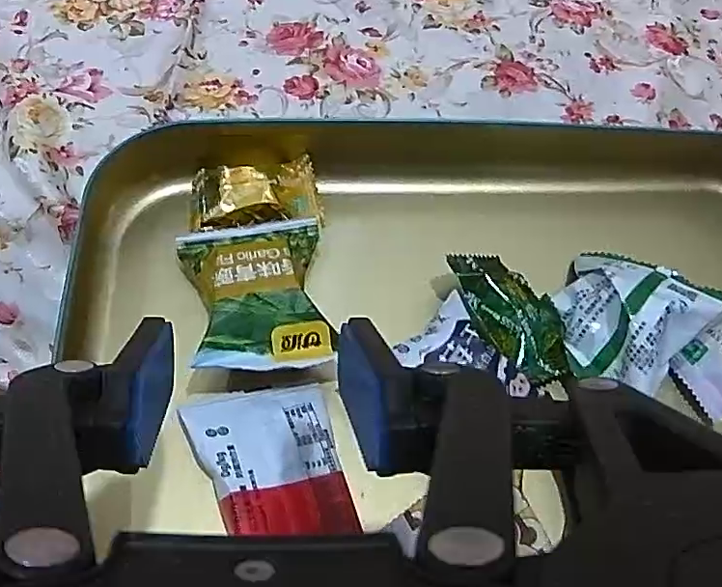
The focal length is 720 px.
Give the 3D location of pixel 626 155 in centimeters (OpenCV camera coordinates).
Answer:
(11.6, -5.5, 29.3)

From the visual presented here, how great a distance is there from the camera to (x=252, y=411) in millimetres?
236

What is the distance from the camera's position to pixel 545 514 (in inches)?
9.38

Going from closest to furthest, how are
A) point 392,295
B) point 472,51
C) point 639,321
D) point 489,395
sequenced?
point 489,395
point 639,321
point 392,295
point 472,51

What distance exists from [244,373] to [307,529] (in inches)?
2.53

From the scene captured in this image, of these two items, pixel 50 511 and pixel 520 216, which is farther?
pixel 520 216

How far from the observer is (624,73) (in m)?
0.347

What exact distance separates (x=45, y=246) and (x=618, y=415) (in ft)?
0.813

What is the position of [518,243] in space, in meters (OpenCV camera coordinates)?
(0.064, -0.019, 0.289)

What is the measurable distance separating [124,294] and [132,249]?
0.020 m

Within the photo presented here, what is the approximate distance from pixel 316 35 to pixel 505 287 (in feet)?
0.546

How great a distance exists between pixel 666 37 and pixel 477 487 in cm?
36.7

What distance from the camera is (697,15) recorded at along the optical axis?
15.06 inches

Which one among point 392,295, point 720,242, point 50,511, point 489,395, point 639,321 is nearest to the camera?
point 50,511

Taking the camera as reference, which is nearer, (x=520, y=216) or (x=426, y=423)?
(x=426, y=423)

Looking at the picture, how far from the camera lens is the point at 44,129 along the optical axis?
0.941 feet

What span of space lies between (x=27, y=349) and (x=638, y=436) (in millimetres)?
250

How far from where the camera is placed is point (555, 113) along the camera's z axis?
12.98 inches

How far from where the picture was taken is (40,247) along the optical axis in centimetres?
27.5

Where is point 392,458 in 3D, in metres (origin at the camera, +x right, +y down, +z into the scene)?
(0.005, 0.024, 0.103)

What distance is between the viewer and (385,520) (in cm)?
23.4

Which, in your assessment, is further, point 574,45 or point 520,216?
point 574,45

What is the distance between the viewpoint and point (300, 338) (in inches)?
9.43
